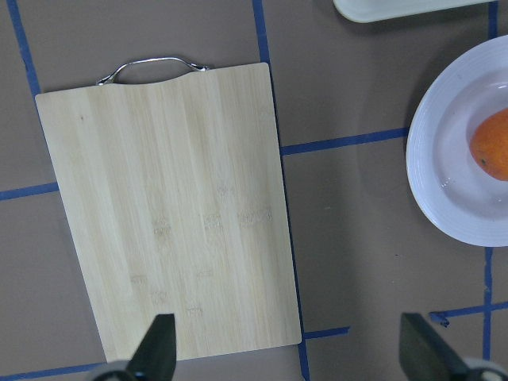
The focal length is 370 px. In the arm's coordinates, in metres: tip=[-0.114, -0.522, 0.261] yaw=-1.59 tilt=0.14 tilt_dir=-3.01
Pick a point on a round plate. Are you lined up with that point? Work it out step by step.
Round plate: pixel (464, 202)
Going straight down, the gripper lands at: (262, 187)
Gap right in the image ≈ 0.229 m
Gap up in the image ≈ -0.021 m
Image right, in the arm's axes = (cos(yaw), sin(yaw)) = (cos(-1.59), sin(-1.59)) = (-0.019, -1.000)
Image up, in the arm's axes = (-sin(yaw), cos(yaw)) = (1.000, -0.019)
Move = gap right × image right + gap up × image up = 0.229 × (-0.019, -1.000) + (-0.021) × (1.000, -0.019) = (-0.025, -0.229) m
Target = tip + move = (-0.114, -0.522) + (-0.025, -0.229) = (-0.139, -0.751) m
Distance to move = √((-0.025)² + (-0.229)²) = 0.230 m
Lined up (within 0.02 m)? 0.230 ≥ 0.02, so no
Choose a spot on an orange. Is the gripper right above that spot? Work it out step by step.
Orange: pixel (489, 142)
Going straight down, the gripper lands at: (262, 187)
Gap right in the image ≈ 0.226 m
Gap up in the image ≈ 0.051 m
Image right, in the arm's axes = (cos(yaw), sin(yaw)) = (cos(-1.59), sin(-1.59)) = (-0.019, -1.000)
Image up, in the arm's axes = (-sin(yaw), cos(yaw)) = (1.000, -0.019)
Move = gap right × image right + gap up × image up = 0.226 × (-0.019, -1.000) + 0.051 × (1.000, -0.019) = (0.047, -0.227) m
Target = tip + move = (-0.114, -0.522) + (0.047, -0.227) = (-0.067, -0.749) m
Distance to move = √(0.047² + (-0.227)²) = 0.232 m
Lined up (within 0.02 m)? 0.232 ≥ 0.02, so no
